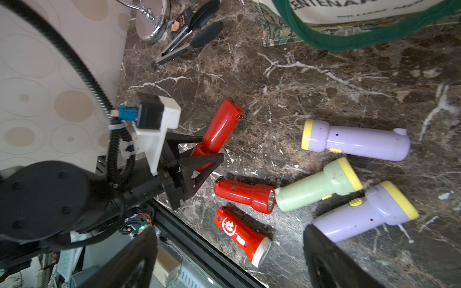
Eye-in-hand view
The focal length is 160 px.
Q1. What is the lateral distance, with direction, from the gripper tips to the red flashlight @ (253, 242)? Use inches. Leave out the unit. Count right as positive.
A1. 1.6

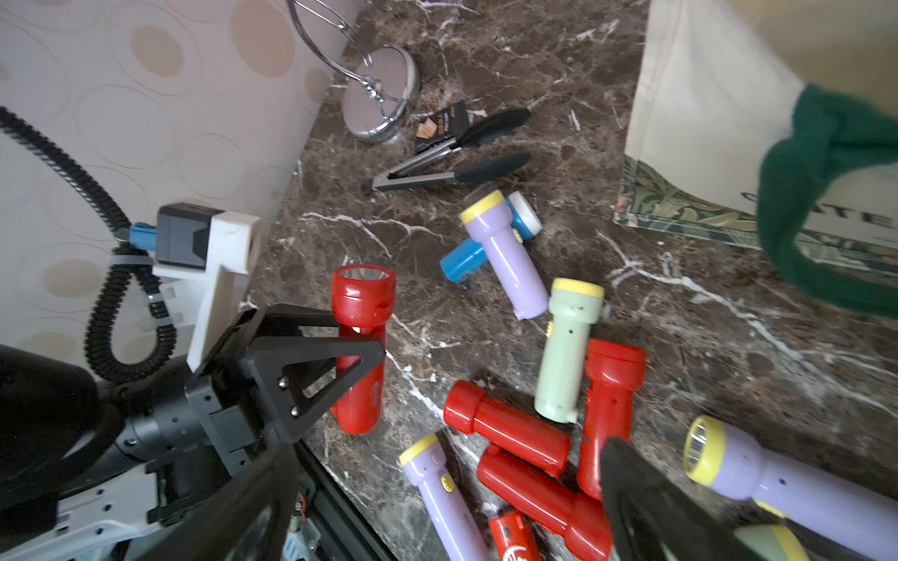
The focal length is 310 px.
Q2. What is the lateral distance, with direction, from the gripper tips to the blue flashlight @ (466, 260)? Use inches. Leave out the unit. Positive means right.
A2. 0.7

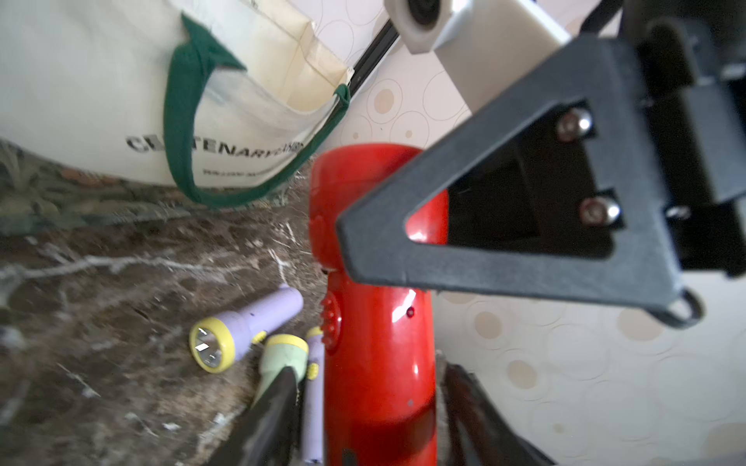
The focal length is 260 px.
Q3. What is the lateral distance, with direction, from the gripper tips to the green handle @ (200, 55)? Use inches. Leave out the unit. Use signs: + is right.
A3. -3.6

